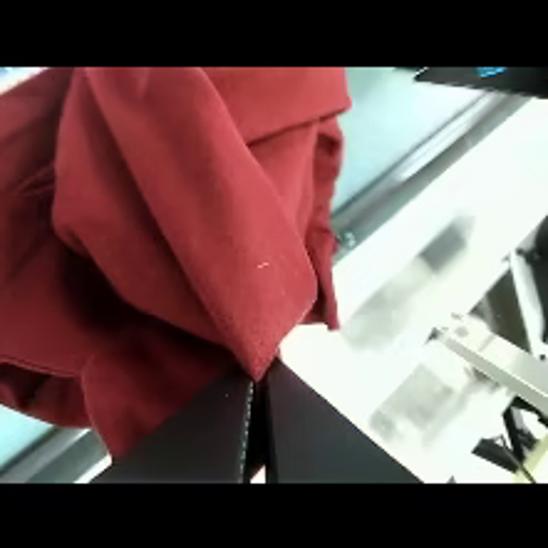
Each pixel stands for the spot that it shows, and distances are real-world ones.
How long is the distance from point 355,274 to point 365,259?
15mm

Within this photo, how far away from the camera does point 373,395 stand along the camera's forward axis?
1.590 feet

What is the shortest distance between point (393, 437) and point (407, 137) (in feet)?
0.82

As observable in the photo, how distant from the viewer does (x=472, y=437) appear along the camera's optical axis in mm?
577

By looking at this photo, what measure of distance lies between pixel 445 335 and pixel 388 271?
0.288ft

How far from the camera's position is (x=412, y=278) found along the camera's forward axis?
499 millimetres

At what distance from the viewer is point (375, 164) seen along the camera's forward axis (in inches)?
18.06

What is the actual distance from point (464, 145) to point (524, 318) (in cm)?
19.6

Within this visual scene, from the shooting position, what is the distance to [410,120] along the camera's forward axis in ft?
1.55

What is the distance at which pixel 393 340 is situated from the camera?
0.49m

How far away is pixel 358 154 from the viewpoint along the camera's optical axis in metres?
0.45

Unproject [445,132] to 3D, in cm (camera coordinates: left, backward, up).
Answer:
(-14.2, -50.2, 11.7)

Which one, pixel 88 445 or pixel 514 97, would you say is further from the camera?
pixel 514 97

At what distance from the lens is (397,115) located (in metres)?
0.47

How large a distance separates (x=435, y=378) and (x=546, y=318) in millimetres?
176

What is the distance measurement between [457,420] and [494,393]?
0.06 meters

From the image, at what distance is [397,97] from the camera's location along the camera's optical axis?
1.514 feet

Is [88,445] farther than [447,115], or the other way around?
[447,115]

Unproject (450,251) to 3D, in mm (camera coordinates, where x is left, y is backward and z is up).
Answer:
(-153, -524, 19)

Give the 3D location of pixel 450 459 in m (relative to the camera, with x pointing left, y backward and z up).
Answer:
(-0.165, -0.560, -0.174)
